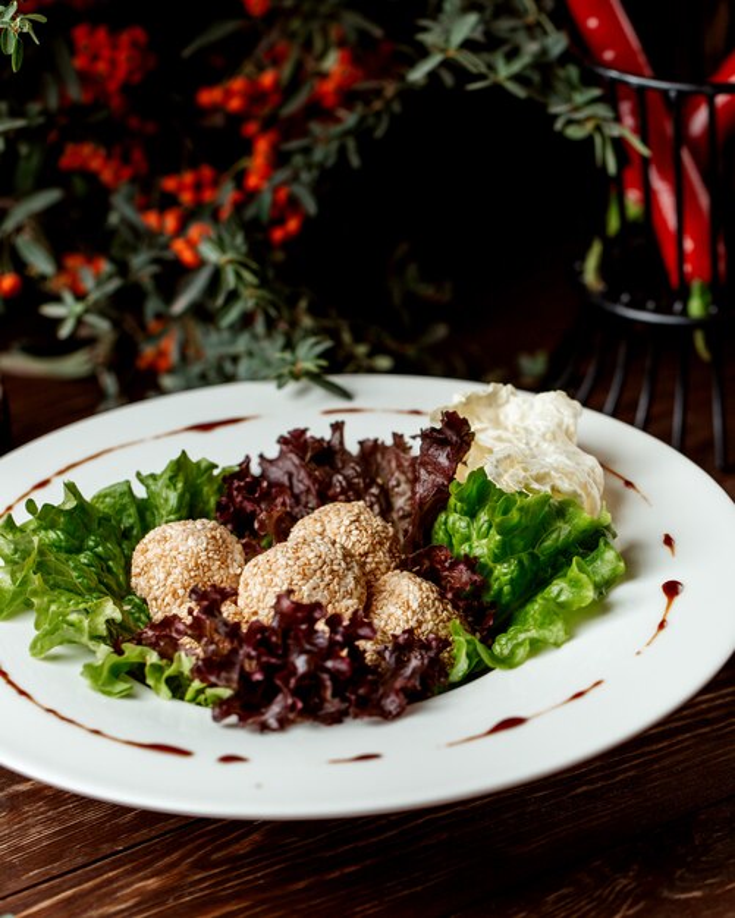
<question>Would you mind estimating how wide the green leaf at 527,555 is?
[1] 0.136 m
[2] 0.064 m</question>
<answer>[2]</answer>
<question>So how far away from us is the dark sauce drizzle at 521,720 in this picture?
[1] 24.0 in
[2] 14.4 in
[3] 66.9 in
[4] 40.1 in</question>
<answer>[1]</answer>
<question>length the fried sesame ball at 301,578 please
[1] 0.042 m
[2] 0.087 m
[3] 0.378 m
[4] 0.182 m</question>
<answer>[1]</answer>
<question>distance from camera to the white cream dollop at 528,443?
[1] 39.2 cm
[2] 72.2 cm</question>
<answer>[2]</answer>
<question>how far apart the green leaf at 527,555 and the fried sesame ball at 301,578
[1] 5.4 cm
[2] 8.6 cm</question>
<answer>[2]</answer>
